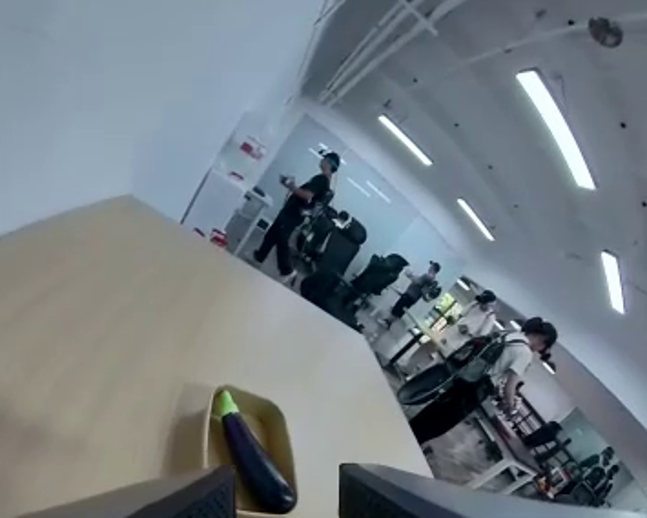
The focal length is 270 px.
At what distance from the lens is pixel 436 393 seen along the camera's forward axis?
1.735 meters

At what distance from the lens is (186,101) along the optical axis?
793 millimetres

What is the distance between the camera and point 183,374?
32.2cm

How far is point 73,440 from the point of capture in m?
0.152

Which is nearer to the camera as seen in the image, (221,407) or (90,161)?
(221,407)

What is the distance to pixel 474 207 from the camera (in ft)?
16.841

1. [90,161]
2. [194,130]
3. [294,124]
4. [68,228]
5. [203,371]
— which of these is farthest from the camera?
[294,124]

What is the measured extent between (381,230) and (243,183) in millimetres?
4018

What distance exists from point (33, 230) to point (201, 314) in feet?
1.143

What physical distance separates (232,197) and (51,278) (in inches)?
63.56

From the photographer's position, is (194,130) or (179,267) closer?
(179,267)

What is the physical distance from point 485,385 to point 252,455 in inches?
73.40

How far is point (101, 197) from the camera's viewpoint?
58.9 cm

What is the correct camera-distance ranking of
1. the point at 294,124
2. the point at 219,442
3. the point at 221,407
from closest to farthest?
the point at 219,442, the point at 221,407, the point at 294,124

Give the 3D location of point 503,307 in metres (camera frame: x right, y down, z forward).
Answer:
(3.473, 0.759, 4.891)

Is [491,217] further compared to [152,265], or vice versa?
[491,217]

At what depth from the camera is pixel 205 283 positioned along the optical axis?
589 mm

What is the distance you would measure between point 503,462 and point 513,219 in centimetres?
459.5

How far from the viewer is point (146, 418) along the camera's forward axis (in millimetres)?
228

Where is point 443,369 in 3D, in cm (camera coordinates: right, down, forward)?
(87.5, 73.9, 179.8)

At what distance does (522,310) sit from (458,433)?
2.751 m

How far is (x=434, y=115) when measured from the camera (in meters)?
4.449

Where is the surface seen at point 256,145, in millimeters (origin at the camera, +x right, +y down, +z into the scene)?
(-417, -756, 1780)
